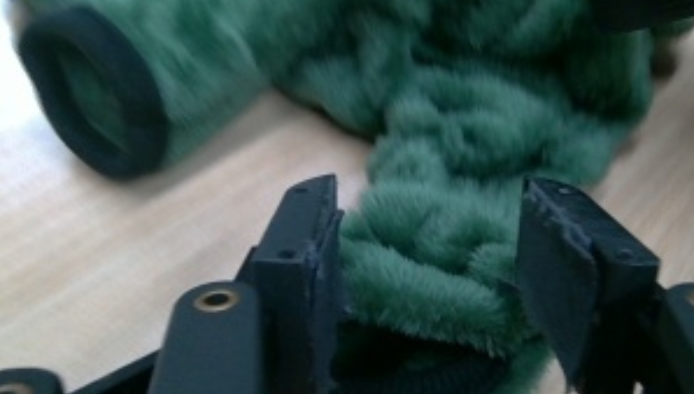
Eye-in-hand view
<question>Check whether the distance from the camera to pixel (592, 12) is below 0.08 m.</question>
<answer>No.</answer>
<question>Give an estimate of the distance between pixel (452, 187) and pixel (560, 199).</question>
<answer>About 0.05 m.</answer>
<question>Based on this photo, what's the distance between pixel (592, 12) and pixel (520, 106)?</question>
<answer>About 0.03 m.</answer>
